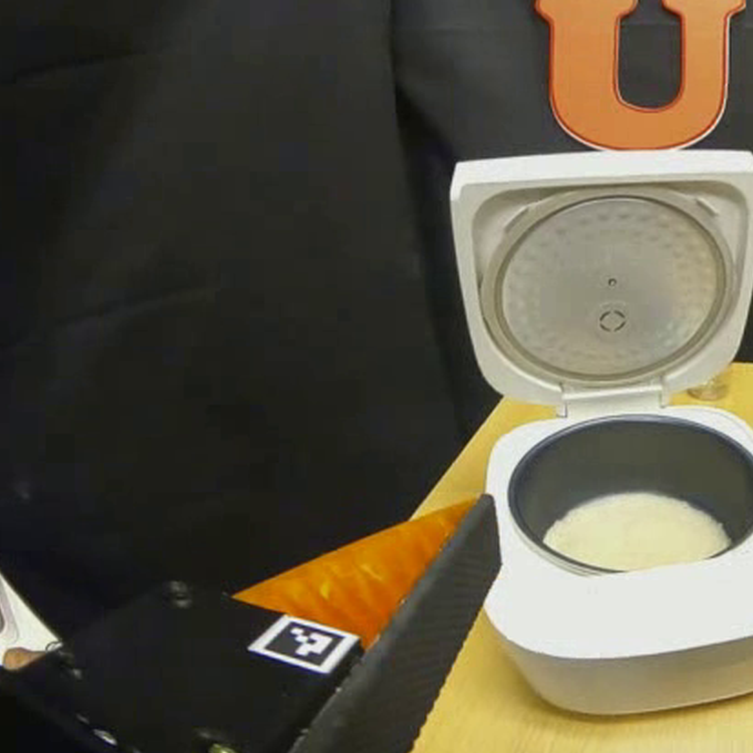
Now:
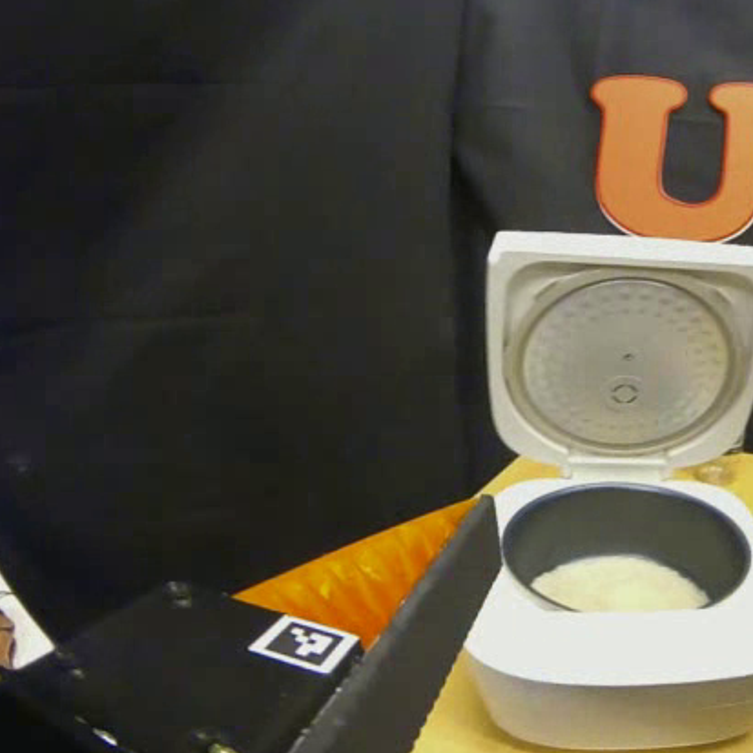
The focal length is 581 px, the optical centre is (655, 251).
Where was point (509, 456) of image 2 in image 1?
[497, 399]
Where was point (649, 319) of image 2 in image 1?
[630, 239]
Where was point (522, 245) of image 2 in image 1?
[484, 175]
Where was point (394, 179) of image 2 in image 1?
[339, 122]
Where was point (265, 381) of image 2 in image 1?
[239, 353]
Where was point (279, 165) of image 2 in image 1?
[218, 124]
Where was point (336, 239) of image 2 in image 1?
[287, 193]
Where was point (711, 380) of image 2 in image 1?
[701, 296]
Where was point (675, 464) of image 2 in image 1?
[673, 388]
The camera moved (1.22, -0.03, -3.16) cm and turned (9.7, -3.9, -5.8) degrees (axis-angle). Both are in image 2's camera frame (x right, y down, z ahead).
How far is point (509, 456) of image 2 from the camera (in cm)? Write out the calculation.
In image 1: (497, 399)
Lens distortion: too large to triangulate
Estimated depth ≈ 94.9 cm
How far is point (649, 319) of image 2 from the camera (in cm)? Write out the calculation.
In image 1: (630, 239)
Lens distortion: too large to triangulate
Estimated depth ≈ 43.9 cm
